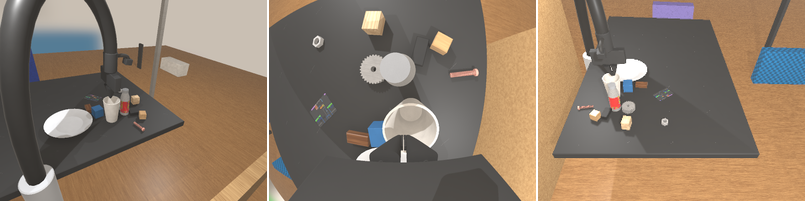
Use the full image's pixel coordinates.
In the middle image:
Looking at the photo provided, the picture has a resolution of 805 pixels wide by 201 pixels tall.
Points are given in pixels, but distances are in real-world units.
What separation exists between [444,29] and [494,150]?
683mm

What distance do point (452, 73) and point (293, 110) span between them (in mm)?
452

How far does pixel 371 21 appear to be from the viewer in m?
0.20

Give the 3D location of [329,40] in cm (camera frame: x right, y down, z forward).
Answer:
(-17.6, -14.3, 24.3)

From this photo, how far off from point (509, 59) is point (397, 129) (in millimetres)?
637

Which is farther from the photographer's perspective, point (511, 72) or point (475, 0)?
point (511, 72)

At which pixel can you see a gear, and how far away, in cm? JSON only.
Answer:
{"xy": [370, 68], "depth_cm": 23.0}

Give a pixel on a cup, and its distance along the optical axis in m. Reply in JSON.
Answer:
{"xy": [411, 122], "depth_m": 0.254}

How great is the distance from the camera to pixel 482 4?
836mm

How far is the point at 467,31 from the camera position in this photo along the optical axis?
0.722 feet

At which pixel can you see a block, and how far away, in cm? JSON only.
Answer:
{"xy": [376, 134], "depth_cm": 23.1}

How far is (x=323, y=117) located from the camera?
280 millimetres

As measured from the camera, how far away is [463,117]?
25.6cm

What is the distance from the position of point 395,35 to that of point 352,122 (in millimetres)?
216

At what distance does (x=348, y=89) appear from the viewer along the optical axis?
262 mm

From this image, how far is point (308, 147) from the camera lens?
30.8 centimetres

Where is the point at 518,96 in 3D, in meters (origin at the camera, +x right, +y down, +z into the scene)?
(0.520, -0.018, 0.393)

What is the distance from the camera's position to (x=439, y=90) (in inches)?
9.81

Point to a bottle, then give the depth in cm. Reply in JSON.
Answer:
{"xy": [397, 69], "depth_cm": 11.9}

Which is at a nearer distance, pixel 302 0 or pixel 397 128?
pixel 397 128

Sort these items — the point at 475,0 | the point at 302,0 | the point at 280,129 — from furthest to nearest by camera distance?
the point at 302,0 → the point at 280,129 → the point at 475,0

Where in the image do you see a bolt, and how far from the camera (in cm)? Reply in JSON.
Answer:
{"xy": [465, 73], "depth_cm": 22.7}
